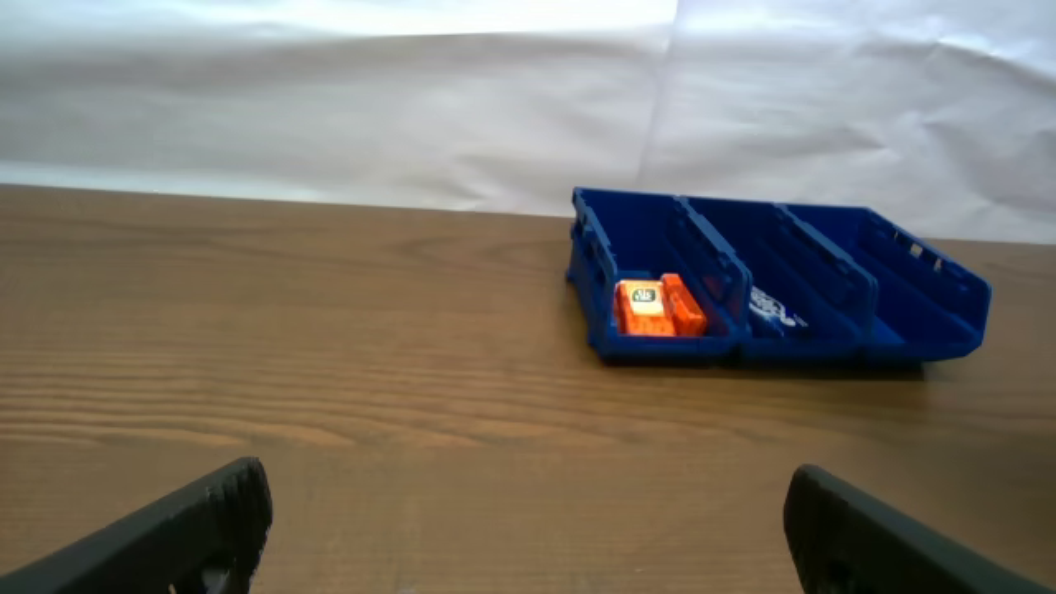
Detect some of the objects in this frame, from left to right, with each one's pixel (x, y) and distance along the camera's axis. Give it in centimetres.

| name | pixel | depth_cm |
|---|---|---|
| orange tic tac box | [641, 307] | 41.0 |
| orange tic tac box | [688, 319] | 39.6 |
| blue and white packet | [768, 317] | 42.3 |
| blue plastic bin | [868, 291] | 38.4 |

